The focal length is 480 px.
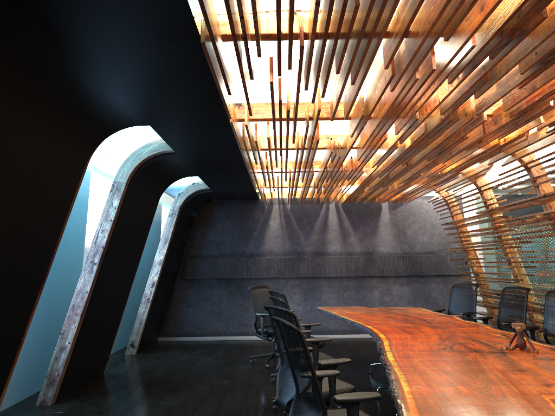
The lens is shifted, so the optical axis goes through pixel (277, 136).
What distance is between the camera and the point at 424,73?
11.9 ft

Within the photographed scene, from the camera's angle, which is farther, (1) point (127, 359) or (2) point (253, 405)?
(1) point (127, 359)

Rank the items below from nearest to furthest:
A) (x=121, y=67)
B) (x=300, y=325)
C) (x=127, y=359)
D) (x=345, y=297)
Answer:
(x=121, y=67)
(x=300, y=325)
(x=127, y=359)
(x=345, y=297)

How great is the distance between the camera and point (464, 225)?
8614mm

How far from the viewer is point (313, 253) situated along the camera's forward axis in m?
10.9

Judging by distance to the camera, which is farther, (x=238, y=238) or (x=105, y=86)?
(x=238, y=238)

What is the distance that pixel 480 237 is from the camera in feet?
35.5

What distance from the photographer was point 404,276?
1071 cm

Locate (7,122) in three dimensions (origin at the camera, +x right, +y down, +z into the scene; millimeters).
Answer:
(-2020, -109, 3554)

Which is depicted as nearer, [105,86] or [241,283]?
[105,86]

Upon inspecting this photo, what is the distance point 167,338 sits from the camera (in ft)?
34.2

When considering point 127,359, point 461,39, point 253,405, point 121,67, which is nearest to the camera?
point 461,39

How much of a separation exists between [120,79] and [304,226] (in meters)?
7.84

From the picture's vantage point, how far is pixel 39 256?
450cm

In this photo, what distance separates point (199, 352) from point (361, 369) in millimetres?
3247

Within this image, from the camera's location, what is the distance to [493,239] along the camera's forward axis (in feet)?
33.4

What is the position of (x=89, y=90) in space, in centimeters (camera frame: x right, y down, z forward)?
(-159, -39, 402)

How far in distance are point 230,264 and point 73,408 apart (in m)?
5.45

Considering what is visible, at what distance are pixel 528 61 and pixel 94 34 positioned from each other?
119 inches

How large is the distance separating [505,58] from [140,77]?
2.79m

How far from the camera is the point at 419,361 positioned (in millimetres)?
3767

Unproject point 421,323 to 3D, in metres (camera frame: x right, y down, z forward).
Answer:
(1.84, 2.39, 6.08)

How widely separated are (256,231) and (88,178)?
14.1 feet
